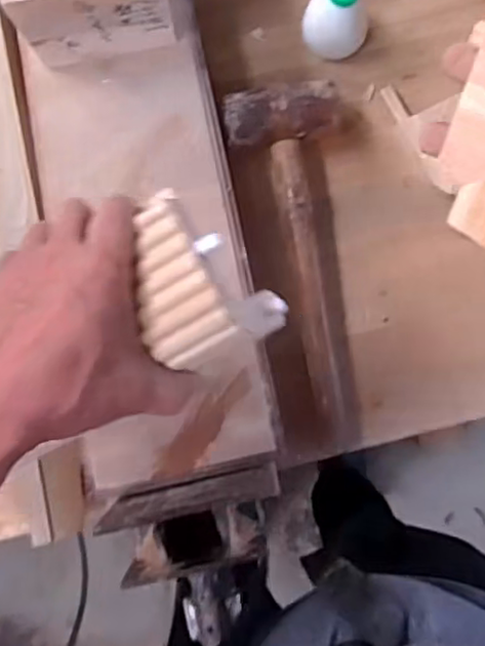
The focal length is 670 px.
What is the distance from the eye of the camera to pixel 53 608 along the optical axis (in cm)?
134.6

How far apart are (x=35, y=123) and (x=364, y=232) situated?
0.323 metres

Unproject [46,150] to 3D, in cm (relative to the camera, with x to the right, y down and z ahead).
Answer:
(-17.3, -15.5, 57.4)

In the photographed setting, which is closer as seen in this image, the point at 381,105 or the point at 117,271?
the point at 117,271

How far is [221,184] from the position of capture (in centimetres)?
57.4

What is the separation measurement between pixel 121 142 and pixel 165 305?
0.250 metres

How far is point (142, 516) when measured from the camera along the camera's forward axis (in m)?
0.502

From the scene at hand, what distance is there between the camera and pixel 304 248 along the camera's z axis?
1.991 feet

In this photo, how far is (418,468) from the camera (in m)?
1.410

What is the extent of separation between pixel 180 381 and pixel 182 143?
261 mm

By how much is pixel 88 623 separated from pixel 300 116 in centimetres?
107.3

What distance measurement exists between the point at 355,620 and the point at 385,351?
246 millimetres

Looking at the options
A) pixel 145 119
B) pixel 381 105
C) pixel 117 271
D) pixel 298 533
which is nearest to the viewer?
pixel 117 271

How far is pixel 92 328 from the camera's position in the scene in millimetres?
359

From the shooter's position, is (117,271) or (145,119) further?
(145,119)

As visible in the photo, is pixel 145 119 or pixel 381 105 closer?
pixel 145 119

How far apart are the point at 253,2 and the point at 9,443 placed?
1.645 ft

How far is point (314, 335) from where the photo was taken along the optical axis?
0.614 m

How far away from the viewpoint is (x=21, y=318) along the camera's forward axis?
1.157 ft

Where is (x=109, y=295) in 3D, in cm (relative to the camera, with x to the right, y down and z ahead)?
(-7.2, -1.8, 36.6)

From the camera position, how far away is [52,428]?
1.166 feet

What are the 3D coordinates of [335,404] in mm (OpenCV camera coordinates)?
(81, 64, 612)

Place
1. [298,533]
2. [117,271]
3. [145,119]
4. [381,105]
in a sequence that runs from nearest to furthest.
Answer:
[117,271], [145,119], [381,105], [298,533]
